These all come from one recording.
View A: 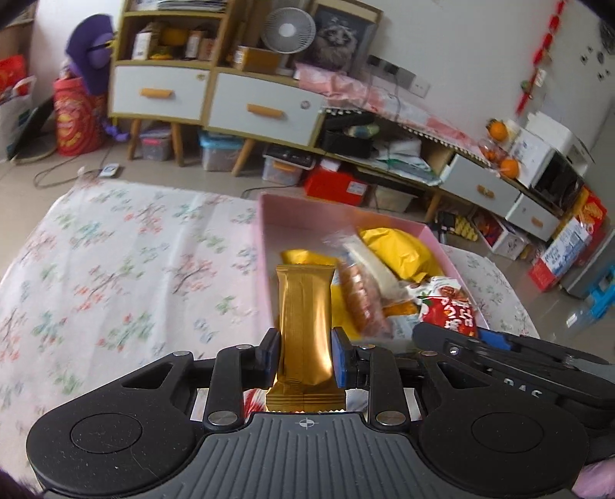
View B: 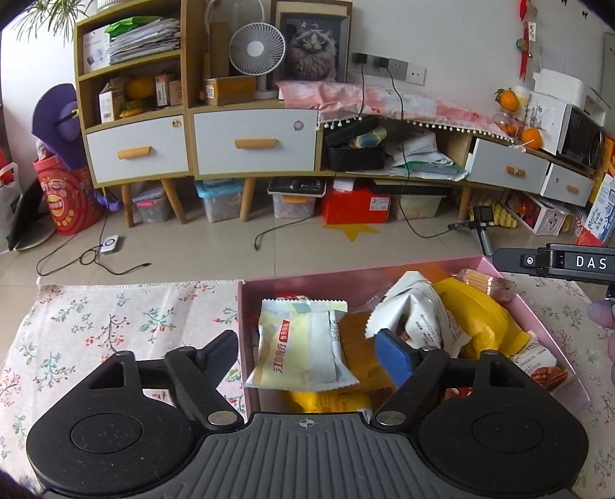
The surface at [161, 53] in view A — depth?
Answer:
Estimated at 70.5 centimetres.
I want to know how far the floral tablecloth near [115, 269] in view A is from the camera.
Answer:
24.6 centimetres, roughly.
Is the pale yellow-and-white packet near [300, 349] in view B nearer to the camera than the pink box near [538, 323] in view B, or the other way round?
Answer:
Looks like the pale yellow-and-white packet.
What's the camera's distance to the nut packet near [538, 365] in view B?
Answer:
15.0 centimetres.
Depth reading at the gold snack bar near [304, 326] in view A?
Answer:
13.8 centimetres.
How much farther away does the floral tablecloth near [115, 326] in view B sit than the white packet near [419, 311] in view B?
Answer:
That's about 6.2 centimetres.
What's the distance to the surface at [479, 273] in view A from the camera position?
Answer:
Maybe 46.4 centimetres.
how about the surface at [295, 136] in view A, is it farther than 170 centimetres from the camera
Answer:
No.
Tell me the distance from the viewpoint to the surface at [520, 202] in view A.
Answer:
Maybe 112.6 centimetres.
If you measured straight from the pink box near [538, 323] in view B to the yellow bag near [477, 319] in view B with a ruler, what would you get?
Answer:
The distance is about 7.9 centimetres.
